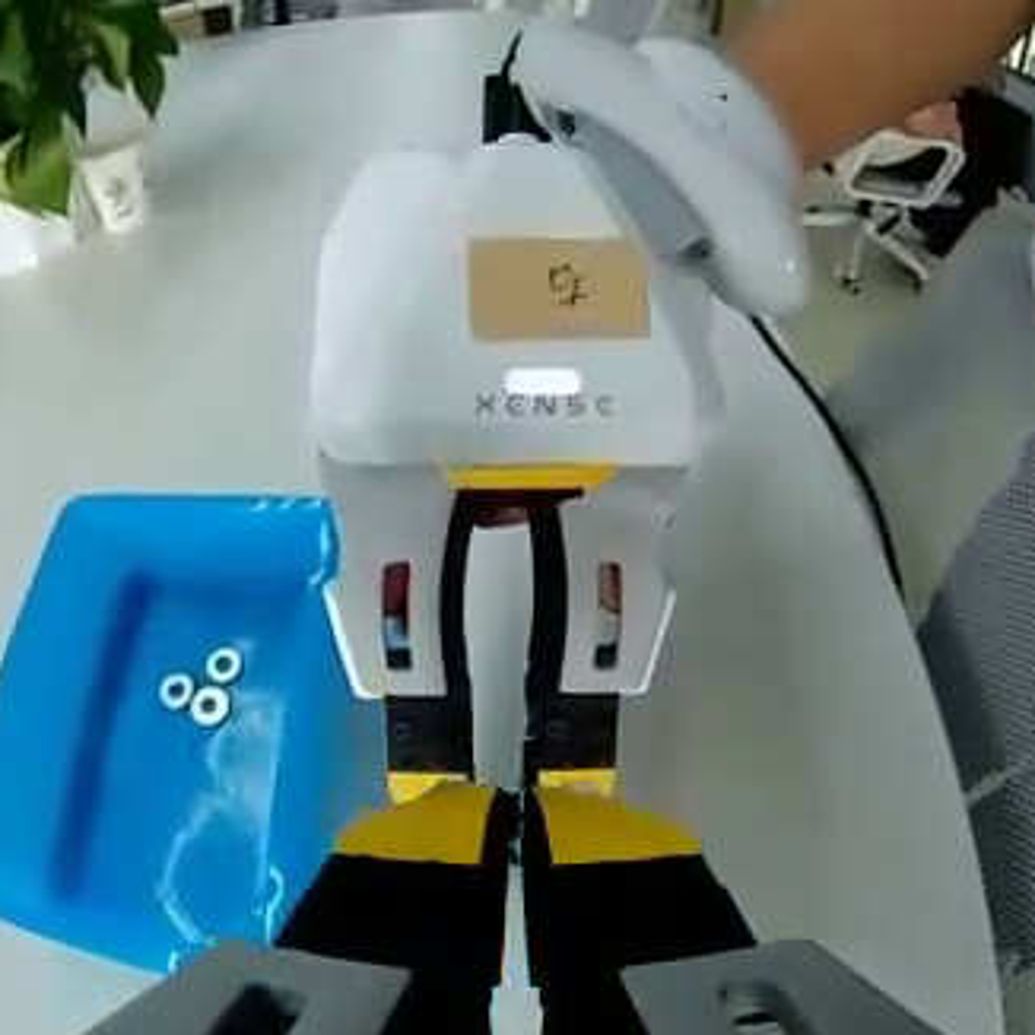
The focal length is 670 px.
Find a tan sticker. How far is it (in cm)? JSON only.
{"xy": [538, 290], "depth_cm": 9.0}
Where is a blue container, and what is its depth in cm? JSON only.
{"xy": [134, 833], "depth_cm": 19.3}
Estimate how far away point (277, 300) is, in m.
0.418
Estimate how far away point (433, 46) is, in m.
1.002
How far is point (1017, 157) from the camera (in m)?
2.604
